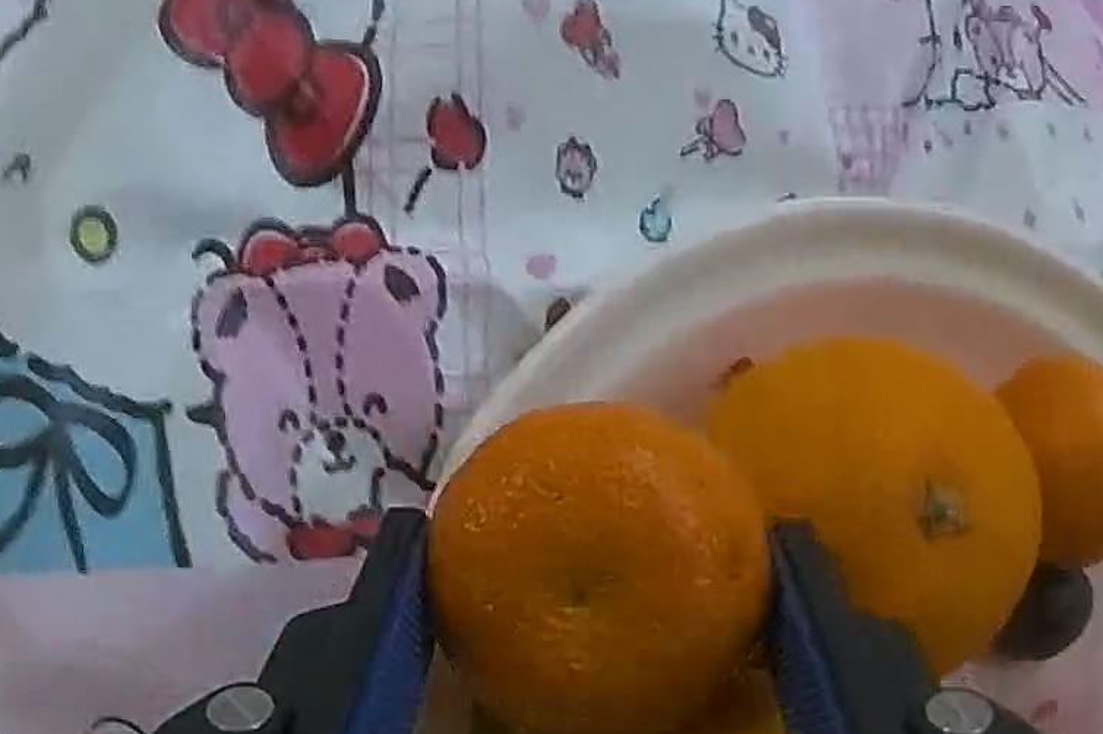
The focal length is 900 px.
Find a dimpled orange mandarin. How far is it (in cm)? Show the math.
Location: (600, 565)
Opposite edges: (432, 588), (768, 562)
Span in the image = sqrt((768 - 432)**2 + (588 - 562)**2) = 337 px
Actual span ~ 4.1 cm
Depth = focal length * actual span / span in the image = 900 * 4.1 / 337 = 10.9 cm
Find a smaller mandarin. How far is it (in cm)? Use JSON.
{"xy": [1086, 459], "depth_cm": 15.0}
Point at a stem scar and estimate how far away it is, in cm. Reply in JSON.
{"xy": [944, 506], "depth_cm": 12.4}
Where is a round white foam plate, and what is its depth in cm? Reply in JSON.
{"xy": [896, 237], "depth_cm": 17.1}
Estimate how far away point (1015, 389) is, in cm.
16.2
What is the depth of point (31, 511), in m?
0.122
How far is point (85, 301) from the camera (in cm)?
13.4
